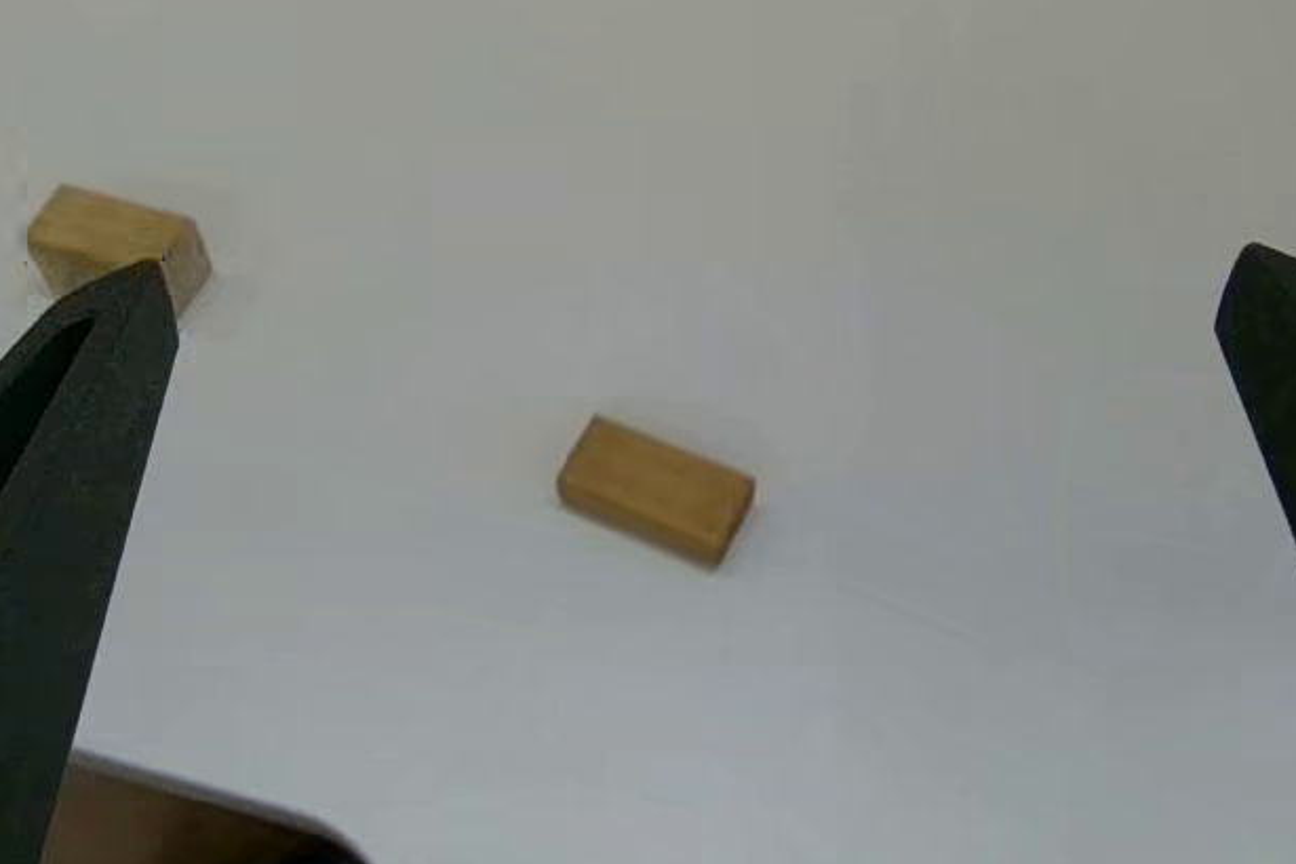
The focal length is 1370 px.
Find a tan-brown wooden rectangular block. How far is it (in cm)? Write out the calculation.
Position in the image: (637, 485)
Edge pixels: (569, 455), (740, 526)
Apparent size = sqrt((740 - 569)^2 + (526 - 455)^2) = 185 px
Real size ≈ 5.9 cm
Depth = focal length * real size / apparent size = 1370 * 5.9 / 185 = 43.7 cm
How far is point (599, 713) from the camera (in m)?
0.403
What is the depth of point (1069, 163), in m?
0.506
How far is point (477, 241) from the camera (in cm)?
51.0
